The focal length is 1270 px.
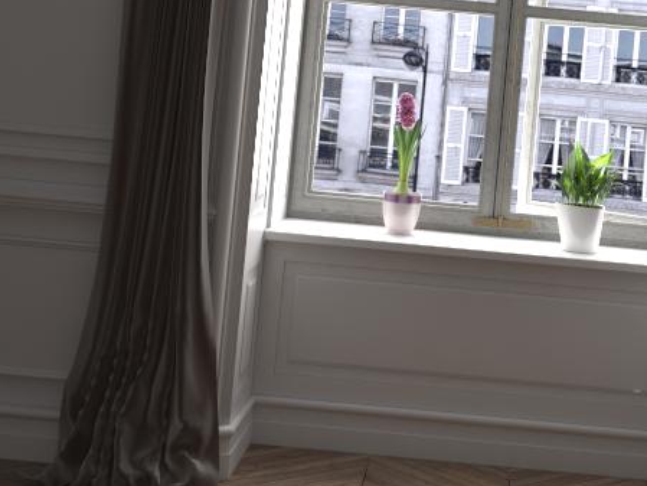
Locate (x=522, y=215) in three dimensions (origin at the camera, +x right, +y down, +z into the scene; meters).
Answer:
(0.69, -0.09, 4.45)

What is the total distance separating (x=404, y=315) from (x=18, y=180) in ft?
4.18

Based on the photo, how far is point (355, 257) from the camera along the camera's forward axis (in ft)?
13.9

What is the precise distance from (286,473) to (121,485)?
55 cm

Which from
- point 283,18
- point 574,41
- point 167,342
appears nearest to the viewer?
point 167,342

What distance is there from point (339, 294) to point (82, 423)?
895mm

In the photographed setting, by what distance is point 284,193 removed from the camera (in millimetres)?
4491

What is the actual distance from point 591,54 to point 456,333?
3403mm

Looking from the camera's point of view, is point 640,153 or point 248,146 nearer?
point 248,146

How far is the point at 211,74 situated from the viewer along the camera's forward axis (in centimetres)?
372

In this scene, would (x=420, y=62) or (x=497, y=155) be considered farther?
(x=420, y=62)

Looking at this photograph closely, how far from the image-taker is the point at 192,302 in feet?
12.5

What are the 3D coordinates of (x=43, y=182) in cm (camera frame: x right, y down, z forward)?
(-83, -19, 394)

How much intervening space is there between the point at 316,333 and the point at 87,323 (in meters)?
0.76

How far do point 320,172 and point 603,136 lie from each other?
5.35 ft

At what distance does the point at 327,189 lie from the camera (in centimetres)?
737

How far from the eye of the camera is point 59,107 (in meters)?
3.92

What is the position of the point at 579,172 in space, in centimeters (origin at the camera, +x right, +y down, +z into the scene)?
(85, -23, 419)

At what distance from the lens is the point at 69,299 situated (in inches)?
157

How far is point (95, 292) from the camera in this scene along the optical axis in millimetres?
3873

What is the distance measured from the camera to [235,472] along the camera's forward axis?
13.2ft

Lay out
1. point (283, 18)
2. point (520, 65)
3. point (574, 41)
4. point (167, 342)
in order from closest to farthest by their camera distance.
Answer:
point (167, 342)
point (283, 18)
point (520, 65)
point (574, 41)

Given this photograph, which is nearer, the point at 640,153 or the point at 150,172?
the point at 150,172
